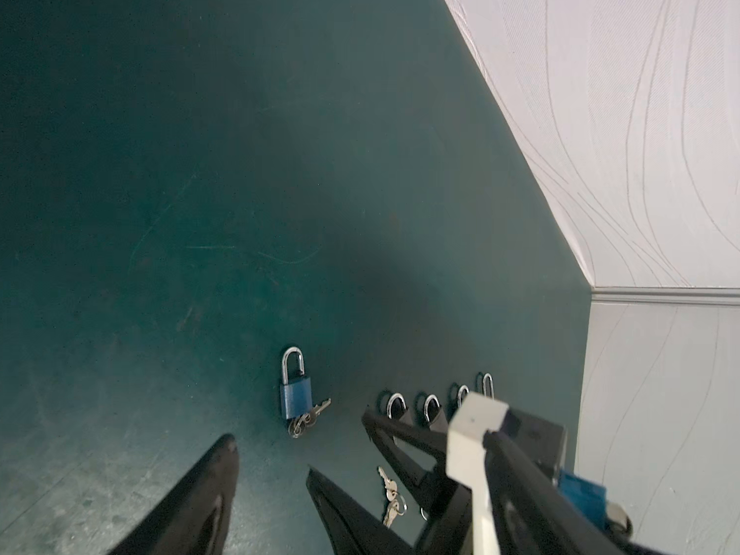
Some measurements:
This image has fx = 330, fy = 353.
In image terms, is the loose keys at (394,500) left of the end effector? Return a boolean. -> False
How much does the wrist need to advance for the fingertips to be even with the loose keys at (394,500)? No need to be exact. -> Approximately 5 inches.
From what the wrist cam shows, up or down to be dead-on the loose keys at (394,500)? -> Shift down.
